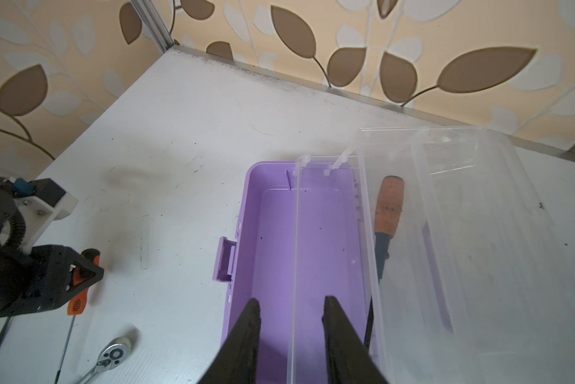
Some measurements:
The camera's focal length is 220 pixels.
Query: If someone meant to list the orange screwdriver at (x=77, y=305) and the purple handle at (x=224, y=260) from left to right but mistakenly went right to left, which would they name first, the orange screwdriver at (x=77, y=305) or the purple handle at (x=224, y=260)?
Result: the purple handle
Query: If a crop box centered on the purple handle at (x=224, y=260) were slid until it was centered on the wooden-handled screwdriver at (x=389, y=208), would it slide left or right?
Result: right
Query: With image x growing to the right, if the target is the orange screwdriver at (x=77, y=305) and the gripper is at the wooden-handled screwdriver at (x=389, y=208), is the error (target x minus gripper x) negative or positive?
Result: negative
